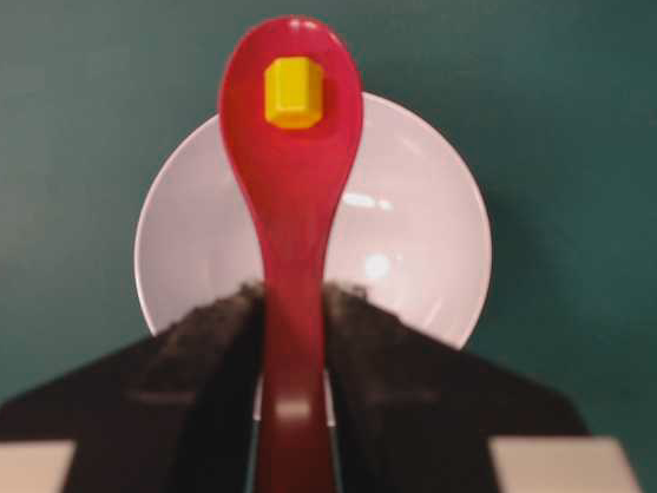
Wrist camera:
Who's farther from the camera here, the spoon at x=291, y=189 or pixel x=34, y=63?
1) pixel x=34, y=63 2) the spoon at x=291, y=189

1

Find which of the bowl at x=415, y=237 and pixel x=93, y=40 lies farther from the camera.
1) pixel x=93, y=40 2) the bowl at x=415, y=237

1

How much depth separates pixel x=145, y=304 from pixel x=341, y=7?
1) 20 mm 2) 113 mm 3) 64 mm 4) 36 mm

2

